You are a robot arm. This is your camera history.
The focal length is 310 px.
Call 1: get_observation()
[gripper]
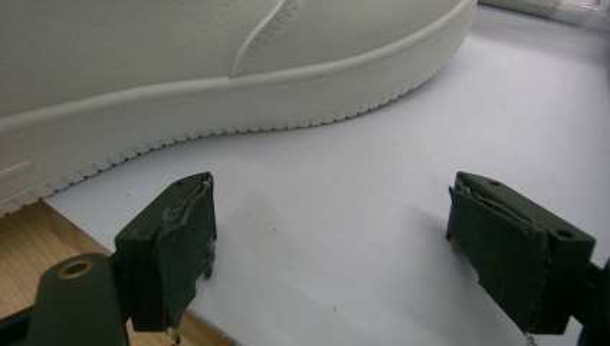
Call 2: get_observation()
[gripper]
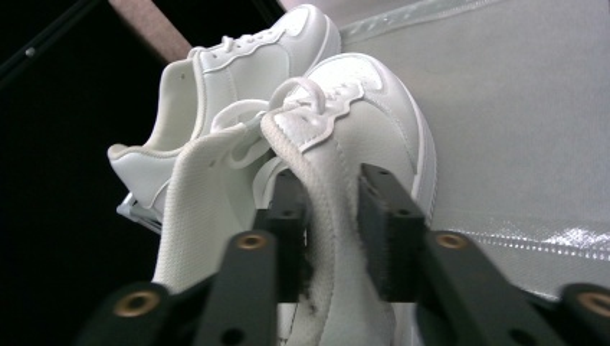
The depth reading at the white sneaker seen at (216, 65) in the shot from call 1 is 104 millimetres.
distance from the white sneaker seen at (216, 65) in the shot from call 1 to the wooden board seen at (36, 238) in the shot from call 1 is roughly 100 millimetres
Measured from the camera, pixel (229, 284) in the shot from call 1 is 92 millimetres away.
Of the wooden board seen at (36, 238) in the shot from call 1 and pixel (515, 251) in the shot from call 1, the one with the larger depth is the wooden board seen at (36, 238) in the shot from call 1.
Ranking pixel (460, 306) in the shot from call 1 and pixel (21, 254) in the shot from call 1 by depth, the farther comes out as pixel (21, 254) in the shot from call 1.
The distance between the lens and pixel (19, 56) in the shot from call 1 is 83 millimetres.
